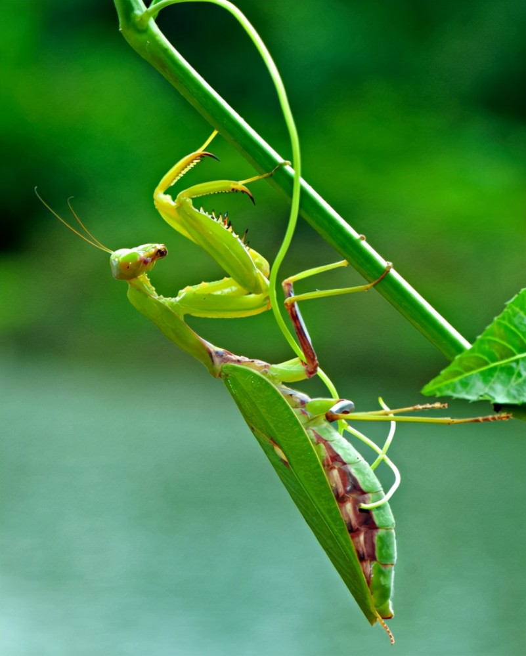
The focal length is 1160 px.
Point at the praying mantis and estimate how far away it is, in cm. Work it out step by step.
Location: (267, 387)
Edge pixels: (157, 186), (389, 635)
Size in the image = √((389 - 157)² + (635 - 186)²) = 505 px
Physical size ≈ 7.8 cm
Distance from the camera = focal length · physical size / size in the image = 1160 · 7.8 / 505 = 17.9 cm
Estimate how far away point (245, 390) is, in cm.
18.1
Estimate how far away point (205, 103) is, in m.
0.14
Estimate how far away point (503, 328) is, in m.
0.13
